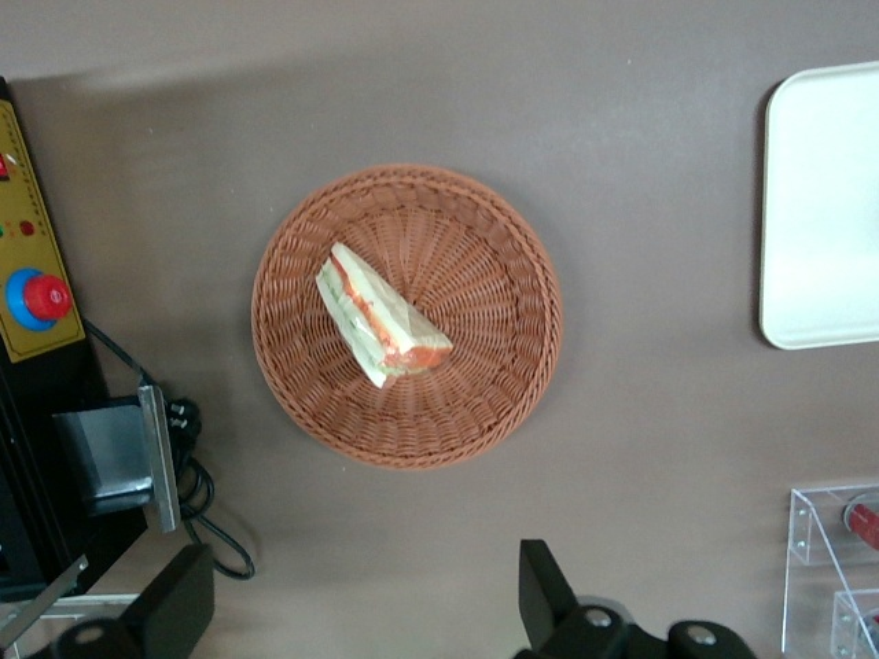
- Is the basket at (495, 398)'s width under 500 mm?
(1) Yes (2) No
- 1
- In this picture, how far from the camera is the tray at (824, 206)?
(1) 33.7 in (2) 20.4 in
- 2
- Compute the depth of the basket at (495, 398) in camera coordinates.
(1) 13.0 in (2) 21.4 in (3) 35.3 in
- 2
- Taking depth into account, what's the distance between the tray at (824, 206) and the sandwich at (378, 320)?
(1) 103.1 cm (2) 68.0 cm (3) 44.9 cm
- 3
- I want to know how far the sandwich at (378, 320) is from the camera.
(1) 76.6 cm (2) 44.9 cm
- 2
